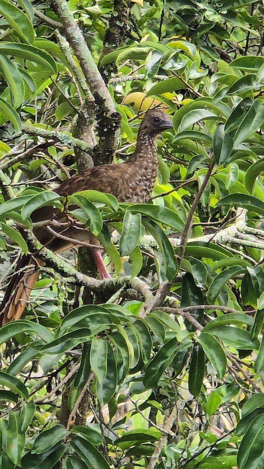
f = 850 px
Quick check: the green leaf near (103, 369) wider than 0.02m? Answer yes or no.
yes
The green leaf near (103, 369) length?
approximately 0.11m
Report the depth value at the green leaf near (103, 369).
approximately 1.47m
